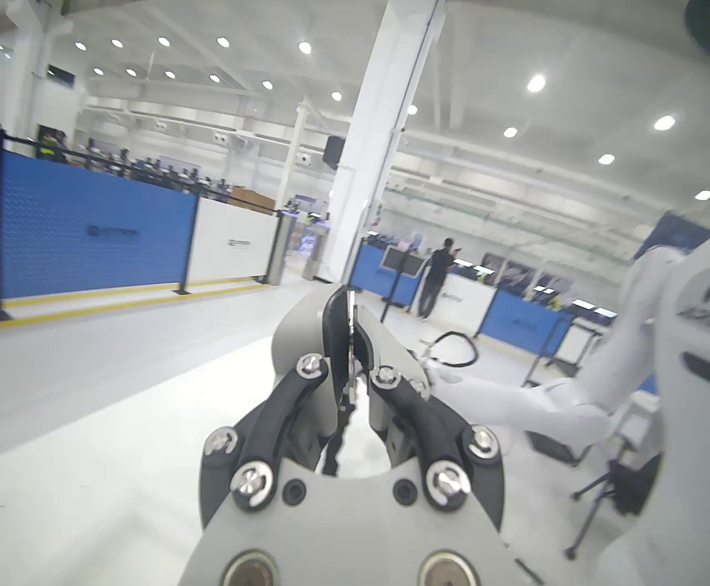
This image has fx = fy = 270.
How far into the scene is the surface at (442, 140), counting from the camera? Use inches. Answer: 188.3
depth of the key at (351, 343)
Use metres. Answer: 0.117
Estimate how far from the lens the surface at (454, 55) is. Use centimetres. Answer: 381.8
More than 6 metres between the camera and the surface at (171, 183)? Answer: no
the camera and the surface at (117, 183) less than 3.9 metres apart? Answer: yes
